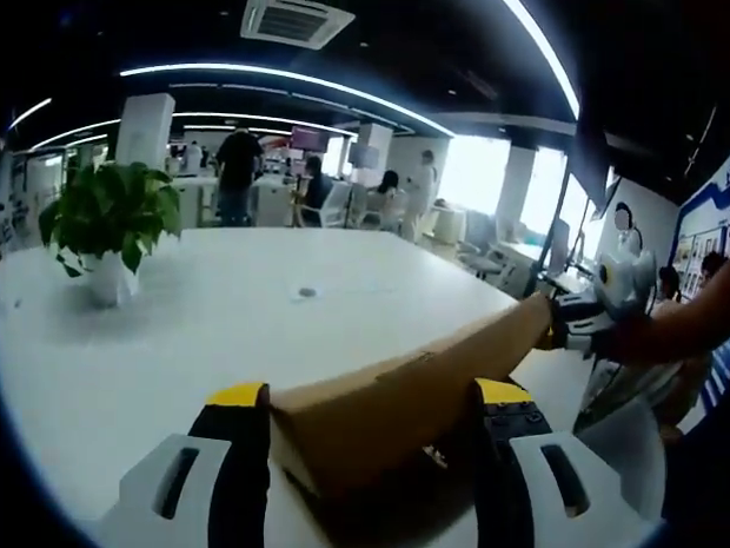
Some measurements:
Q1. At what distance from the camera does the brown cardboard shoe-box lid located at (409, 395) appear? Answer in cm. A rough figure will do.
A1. I'd estimate 9 cm.

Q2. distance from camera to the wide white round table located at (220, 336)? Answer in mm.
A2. 374 mm or so.

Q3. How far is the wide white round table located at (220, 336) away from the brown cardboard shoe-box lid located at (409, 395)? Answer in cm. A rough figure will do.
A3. About 40 cm.

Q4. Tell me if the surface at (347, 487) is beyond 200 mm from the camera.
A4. Nope.

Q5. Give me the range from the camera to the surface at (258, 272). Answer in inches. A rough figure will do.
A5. Looks like 25 in.

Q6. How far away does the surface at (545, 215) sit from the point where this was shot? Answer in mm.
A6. The depth is 3640 mm.

